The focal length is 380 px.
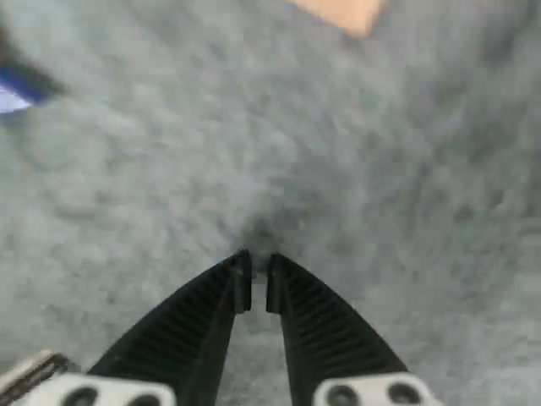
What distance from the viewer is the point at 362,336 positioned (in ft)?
0.29

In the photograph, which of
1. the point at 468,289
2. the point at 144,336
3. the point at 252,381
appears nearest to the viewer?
the point at 144,336

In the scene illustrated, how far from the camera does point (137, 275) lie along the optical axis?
0.14 metres

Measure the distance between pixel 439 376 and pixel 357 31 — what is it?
0.14 m

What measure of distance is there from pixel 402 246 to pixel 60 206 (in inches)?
4.51

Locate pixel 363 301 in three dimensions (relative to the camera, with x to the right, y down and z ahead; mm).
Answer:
(35, 37, 140)

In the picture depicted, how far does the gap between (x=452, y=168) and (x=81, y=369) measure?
160 millimetres

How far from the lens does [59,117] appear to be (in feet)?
0.38

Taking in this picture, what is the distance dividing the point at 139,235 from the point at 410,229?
3.58 inches

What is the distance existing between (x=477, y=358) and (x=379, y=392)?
0.337 ft

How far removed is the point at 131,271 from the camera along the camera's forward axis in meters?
0.14

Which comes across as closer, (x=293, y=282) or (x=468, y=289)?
(x=293, y=282)

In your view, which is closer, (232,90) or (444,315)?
(232,90)

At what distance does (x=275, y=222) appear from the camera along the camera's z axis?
12.7cm

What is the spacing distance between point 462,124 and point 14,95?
13.0 centimetres

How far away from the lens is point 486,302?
0.14 metres

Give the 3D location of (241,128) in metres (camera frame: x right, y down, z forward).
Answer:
(-0.007, -0.021, 0.114)

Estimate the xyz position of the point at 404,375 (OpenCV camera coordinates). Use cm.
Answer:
(2.7, 3.5, 7.6)

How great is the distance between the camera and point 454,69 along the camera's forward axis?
10.6cm

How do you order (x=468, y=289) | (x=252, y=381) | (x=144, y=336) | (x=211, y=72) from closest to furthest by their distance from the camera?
(x=144, y=336) → (x=211, y=72) → (x=468, y=289) → (x=252, y=381)

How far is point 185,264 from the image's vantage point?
0.442 ft

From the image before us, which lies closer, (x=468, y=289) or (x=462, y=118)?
(x=462, y=118)

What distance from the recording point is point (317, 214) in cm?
12.6
